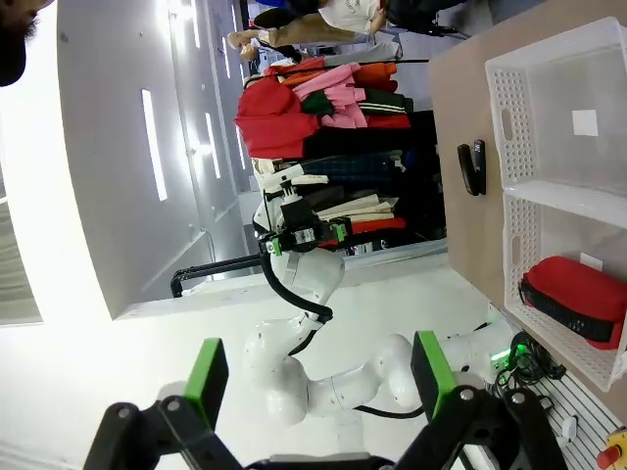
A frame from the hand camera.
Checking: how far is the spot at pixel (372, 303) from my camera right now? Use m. 2.04
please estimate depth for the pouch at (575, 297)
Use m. 0.37
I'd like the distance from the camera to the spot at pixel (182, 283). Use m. 2.89
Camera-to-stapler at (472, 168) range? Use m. 0.69
